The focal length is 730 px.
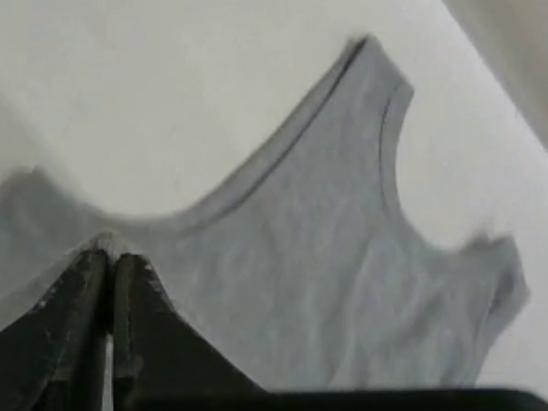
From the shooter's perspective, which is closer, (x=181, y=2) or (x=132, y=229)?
(x=132, y=229)

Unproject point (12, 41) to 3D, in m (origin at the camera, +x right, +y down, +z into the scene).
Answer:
(-0.110, -0.070, 0.292)

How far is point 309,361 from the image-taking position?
38.6cm

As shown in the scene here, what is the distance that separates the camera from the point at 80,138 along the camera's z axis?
1.016 feet

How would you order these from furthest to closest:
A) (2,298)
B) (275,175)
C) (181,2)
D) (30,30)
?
(275,175)
(181,2)
(30,30)
(2,298)

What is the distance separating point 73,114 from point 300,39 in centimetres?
15.8

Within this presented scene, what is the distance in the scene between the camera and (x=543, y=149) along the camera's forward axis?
587mm

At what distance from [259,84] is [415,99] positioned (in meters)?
0.135

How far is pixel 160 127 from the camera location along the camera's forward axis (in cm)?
34.1

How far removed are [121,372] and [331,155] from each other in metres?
0.344

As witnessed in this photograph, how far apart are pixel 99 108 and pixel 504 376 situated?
331mm

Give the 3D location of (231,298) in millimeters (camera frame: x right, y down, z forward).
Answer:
(-21, 45, 356)

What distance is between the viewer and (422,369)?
0.449 m

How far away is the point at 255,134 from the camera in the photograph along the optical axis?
383mm

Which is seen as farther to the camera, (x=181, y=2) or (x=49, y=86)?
(x=181, y=2)

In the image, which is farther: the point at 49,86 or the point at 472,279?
the point at 472,279

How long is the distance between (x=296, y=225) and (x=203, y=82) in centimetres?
9.1

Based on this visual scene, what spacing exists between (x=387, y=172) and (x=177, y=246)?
0.541ft

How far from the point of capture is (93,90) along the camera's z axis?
1.043 ft

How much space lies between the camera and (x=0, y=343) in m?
0.091

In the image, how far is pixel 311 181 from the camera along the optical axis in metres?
0.407

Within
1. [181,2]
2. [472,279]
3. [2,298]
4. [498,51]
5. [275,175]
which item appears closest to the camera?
[2,298]

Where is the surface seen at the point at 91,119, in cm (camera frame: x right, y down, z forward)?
(-8.1, -3.8, 31.5)
